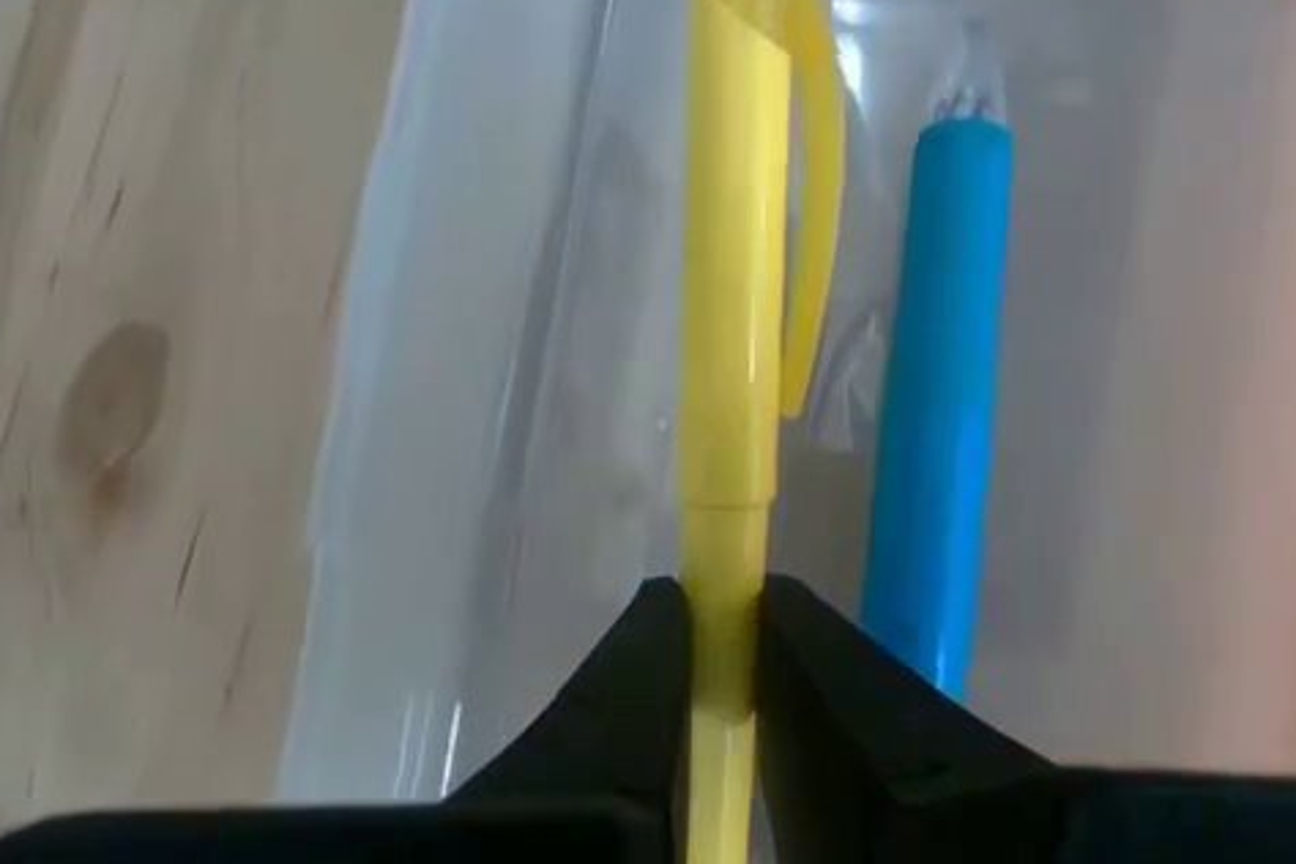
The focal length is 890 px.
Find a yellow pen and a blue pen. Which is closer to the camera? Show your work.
Yellow pen: at (728, 296), depth ~ 8.9 cm
Blue pen: at (947, 378), depth ~ 11.1 cm
Comparison: 8.9 < 11.1
Closer to the camera: yellow pen
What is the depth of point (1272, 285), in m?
0.12
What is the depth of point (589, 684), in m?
0.07
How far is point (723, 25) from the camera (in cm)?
8.5
